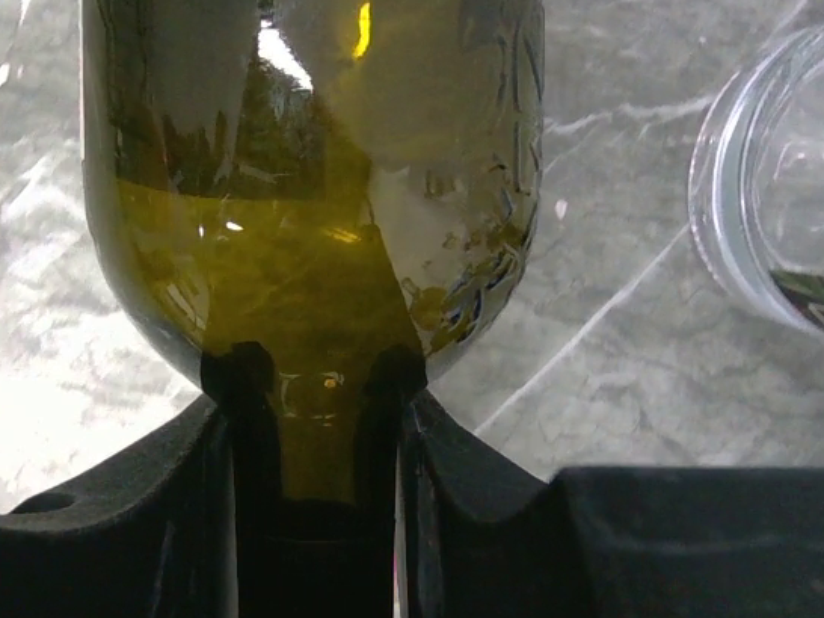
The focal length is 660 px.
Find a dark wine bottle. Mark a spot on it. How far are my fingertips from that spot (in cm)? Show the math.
Where the fingertips would meet: at (325, 387), depth ≈ 14.9 cm
Dark wine bottle: at (310, 74), depth ≈ 8.1 cm
Forward = object depth − fingertip depth = 8.1 − 14.9 = -6.8 cm
Right of the fingertips ≈ 0.1 cm
Down from the fingertips ≈ -4.7 cm
Distance = √(forward² + right² + down²) = √((-6.8)² + 0.1² + (-4.7)²) = 8.3 cm
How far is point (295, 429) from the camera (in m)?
0.101
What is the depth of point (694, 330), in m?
0.210
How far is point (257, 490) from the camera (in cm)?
10.5
